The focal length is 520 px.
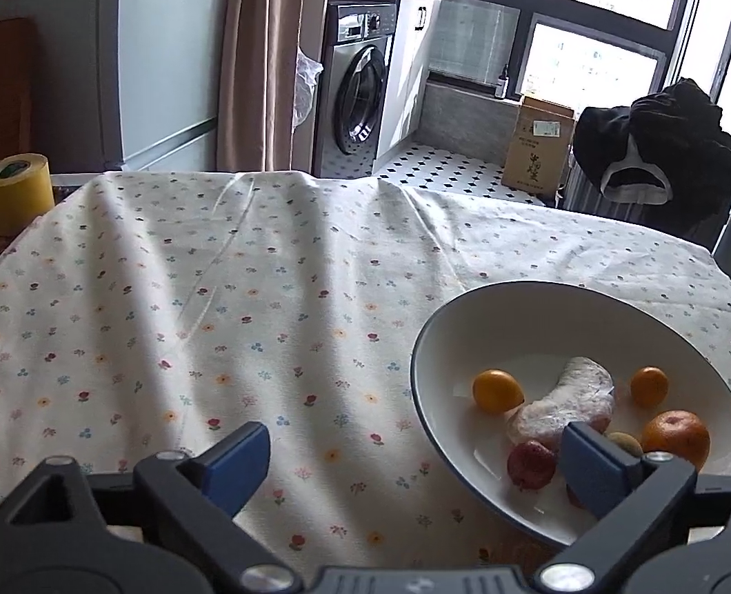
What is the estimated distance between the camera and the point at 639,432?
270mm

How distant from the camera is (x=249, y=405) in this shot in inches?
10.63

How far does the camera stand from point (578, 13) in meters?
2.233

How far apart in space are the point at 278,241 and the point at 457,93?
253.9 centimetres

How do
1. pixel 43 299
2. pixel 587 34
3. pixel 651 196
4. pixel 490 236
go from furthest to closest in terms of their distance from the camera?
pixel 587 34
pixel 651 196
pixel 490 236
pixel 43 299

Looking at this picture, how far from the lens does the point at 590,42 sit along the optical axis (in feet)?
7.630

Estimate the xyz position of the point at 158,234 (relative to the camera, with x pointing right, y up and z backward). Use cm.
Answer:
(-17.5, 5.3, -40.6)

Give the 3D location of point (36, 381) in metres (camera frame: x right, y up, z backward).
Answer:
(-0.200, -0.049, -0.260)

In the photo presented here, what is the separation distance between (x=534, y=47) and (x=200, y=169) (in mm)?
2145

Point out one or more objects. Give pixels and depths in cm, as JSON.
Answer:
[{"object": "larger mandarin", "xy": [676, 438], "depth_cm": 22.8}, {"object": "flowered tablecloth", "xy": [203, 316], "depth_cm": 33.0}, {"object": "red fruit", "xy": [530, 464], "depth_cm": 23.1}]

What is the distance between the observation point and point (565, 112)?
91.15 inches

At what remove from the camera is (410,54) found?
7.413 feet

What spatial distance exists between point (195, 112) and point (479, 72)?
2081 mm

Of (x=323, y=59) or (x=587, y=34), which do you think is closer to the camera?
(x=323, y=59)

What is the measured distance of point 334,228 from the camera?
0.419 metres

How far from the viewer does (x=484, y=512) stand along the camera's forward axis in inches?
9.10

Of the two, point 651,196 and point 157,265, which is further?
point 651,196

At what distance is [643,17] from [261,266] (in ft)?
8.906
